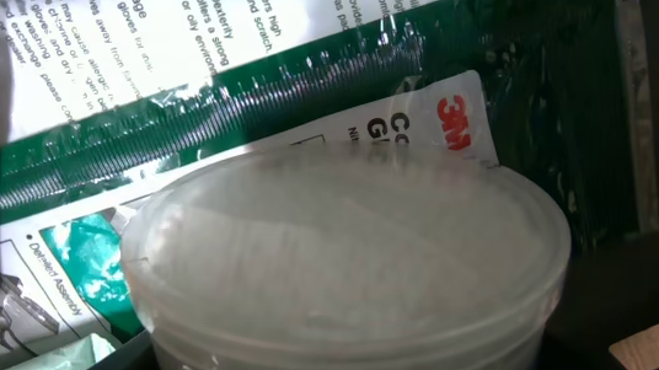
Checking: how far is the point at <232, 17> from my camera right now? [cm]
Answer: About 10.2 cm.
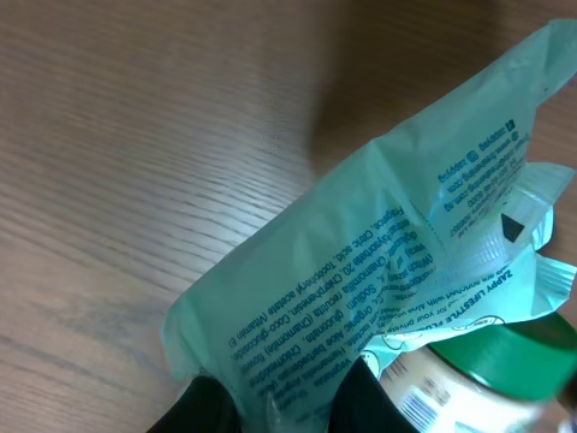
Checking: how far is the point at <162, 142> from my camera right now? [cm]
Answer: About 19.1 cm.
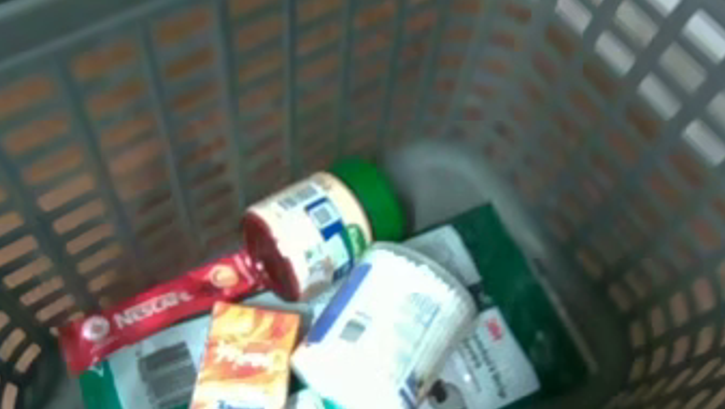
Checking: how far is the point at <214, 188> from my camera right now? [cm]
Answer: About 41.0 cm.
